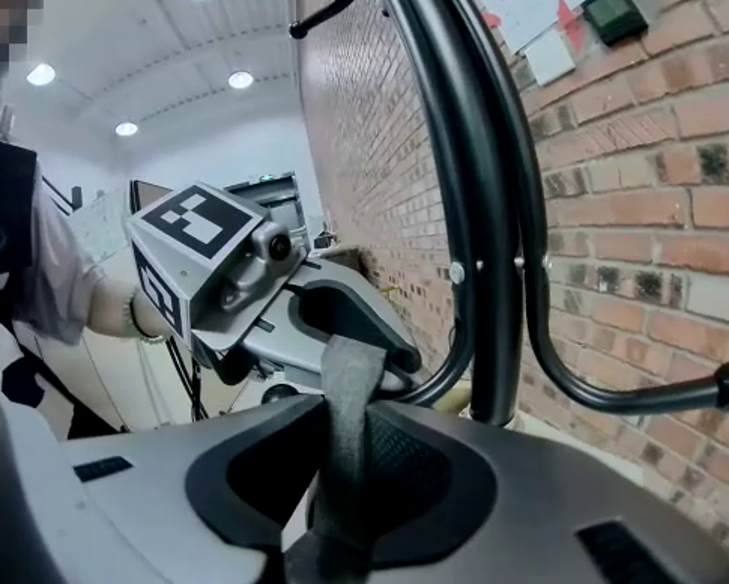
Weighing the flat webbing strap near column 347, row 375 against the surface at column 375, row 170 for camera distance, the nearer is the flat webbing strap near column 347, row 375.
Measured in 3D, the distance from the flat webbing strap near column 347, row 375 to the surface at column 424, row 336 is 109.4 centimeters.
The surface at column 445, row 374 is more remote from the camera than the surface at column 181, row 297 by 3.1 centimeters.
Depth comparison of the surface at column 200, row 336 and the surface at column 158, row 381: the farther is the surface at column 158, row 381.
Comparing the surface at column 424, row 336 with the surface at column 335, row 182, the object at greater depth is the surface at column 335, row 182.
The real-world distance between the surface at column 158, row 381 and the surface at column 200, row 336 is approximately 149.4 centimeters.
